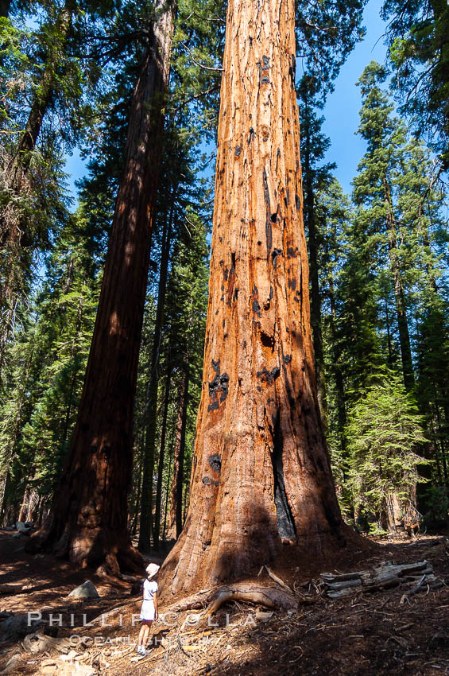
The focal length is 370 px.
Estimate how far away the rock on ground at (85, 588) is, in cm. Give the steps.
Endpoints: (68, 595), (98, 593)
Real size ≈ 37.2 cm
Size in the image = √((98 - 68)² + (595 - 593)²) = 30 px
Depth = focal length · real size / size in the image = 370 · 37.2 / 30 = 458.8 cm
